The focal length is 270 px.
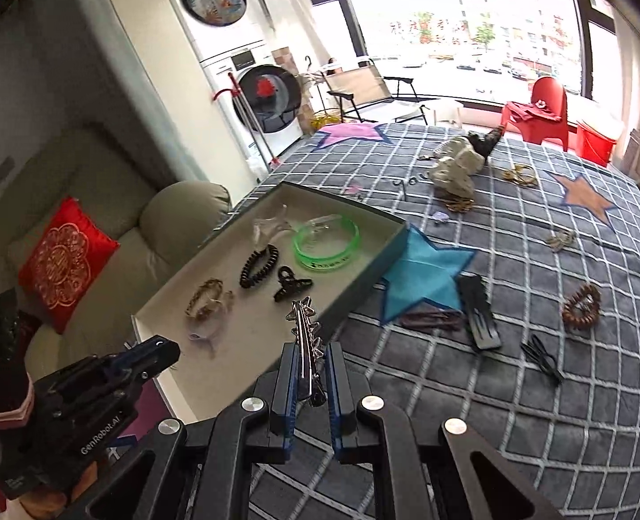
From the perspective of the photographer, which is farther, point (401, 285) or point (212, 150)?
point (212, 150)

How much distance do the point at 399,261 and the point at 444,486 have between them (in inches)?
9.67

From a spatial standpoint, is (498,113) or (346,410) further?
(498,113)

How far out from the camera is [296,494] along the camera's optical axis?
5.94 inches

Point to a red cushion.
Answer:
[66,262]

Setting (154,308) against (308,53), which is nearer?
(154,308)

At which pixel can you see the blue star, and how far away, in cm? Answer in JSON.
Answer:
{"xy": [428, 273], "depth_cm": 26.0}

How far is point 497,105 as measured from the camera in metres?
1.45

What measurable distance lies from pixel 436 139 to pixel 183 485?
1.853 feet

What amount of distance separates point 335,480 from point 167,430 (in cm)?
15.9

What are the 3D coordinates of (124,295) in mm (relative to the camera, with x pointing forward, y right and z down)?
(554, -488, 78)

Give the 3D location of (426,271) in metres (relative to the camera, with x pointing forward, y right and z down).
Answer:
(0.263, 0.108, 0.011)

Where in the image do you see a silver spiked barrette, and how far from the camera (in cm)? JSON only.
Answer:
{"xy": [305, 340], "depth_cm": 12.8}

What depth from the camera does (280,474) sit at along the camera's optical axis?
0.543 ft

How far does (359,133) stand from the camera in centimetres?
54.6

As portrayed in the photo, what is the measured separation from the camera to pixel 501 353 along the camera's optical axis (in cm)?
18.5

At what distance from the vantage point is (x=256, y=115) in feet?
5.29

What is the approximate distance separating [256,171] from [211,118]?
17.22 inches

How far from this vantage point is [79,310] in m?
0.60

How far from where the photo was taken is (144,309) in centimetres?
30.3
